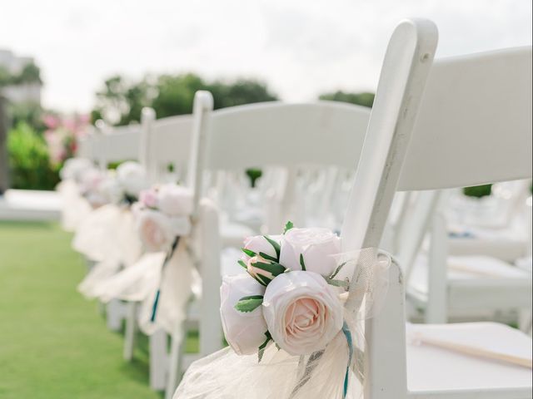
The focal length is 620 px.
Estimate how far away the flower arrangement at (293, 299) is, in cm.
60.9
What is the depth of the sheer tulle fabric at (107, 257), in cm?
215.0
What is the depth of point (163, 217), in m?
1.417
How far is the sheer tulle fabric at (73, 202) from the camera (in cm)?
378.3
